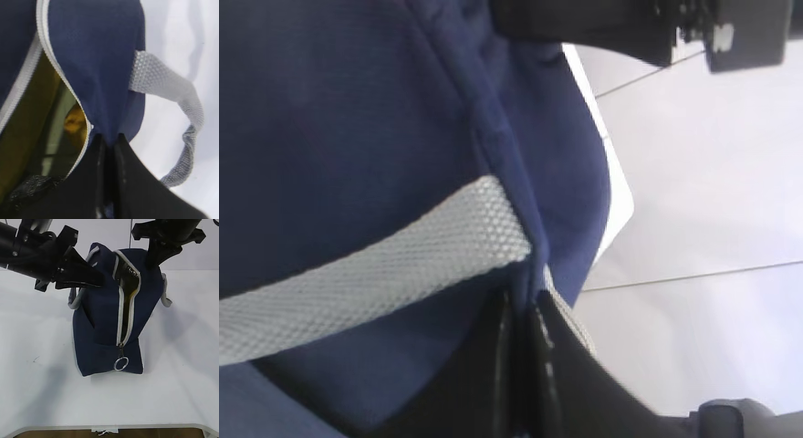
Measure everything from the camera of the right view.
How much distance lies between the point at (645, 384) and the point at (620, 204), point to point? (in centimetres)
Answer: About 35.2cm
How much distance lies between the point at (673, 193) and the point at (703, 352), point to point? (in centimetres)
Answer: About 27.4cm
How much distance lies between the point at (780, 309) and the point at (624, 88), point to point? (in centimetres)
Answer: About 41.6cm
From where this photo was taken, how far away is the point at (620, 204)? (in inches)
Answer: About 28.6in
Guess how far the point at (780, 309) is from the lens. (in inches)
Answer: About 26.8in
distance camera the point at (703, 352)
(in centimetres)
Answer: About 76.1cm
